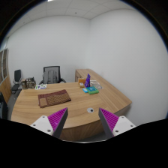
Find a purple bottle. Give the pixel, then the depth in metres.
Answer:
(88, 80), 0.922 metres

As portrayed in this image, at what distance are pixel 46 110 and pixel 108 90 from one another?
889 millimetres

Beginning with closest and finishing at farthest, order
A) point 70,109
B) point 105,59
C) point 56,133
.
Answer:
point 56,133, point 70,109, point 105,59

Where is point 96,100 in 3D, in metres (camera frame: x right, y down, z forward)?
(0.143, 0.191, 0.744)

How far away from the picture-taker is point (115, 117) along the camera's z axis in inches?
3.91

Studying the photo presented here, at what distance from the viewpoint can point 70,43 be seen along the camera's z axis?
5.589 feet

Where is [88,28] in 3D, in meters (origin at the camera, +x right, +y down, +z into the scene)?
(0.136, -1.882, 1.603)

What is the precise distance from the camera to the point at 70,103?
651mm

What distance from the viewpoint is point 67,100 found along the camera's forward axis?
0.659m

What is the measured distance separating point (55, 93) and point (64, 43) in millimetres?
1608

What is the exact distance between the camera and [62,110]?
130 mm

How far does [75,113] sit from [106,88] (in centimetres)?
68.3

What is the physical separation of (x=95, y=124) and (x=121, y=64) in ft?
3.286

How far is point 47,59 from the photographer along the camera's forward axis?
5.405ft

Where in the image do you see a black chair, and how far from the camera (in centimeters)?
[58, 71], 143.0 centimeters

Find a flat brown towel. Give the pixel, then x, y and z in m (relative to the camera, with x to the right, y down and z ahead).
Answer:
(54,98), at (-0.320, 0.160, 0.644)

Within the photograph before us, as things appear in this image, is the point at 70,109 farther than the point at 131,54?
No

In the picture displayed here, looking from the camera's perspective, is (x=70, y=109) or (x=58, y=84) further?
(x=58, y=84)

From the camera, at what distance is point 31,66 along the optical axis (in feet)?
4.825

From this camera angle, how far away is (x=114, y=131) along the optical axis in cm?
6.1
